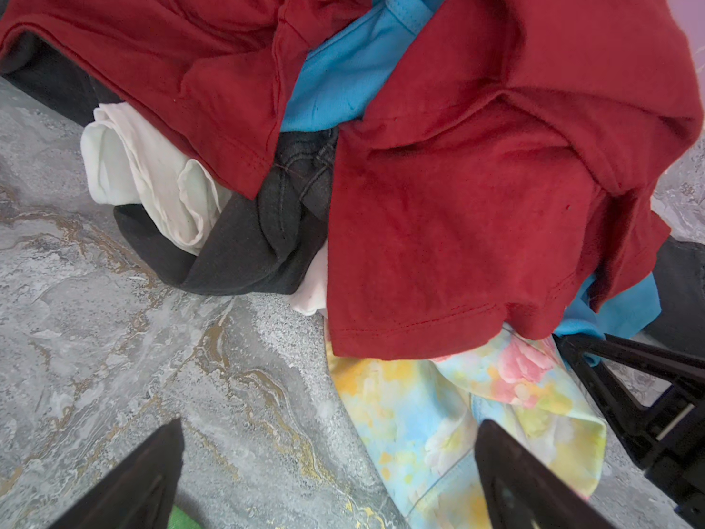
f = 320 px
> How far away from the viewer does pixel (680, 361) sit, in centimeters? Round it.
21 cm
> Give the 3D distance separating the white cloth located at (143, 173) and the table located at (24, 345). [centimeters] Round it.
13 cm
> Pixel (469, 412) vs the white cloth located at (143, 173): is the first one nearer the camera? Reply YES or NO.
NO
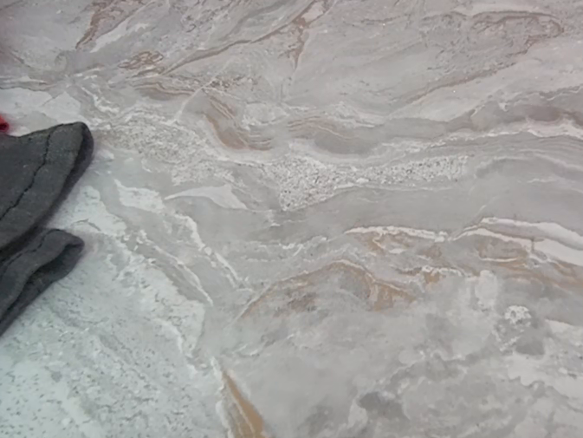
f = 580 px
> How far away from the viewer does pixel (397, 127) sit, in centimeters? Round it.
29 cm
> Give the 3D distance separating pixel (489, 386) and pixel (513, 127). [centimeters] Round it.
13 cm
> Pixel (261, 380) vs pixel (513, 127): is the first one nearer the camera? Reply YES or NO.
YES
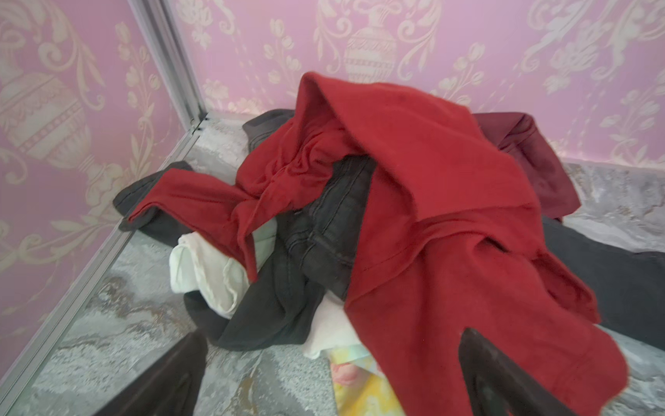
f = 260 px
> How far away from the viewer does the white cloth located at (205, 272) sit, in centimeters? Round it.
24 cm
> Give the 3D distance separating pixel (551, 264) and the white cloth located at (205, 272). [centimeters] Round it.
32 cm
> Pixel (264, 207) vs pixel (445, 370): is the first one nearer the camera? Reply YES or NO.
NO
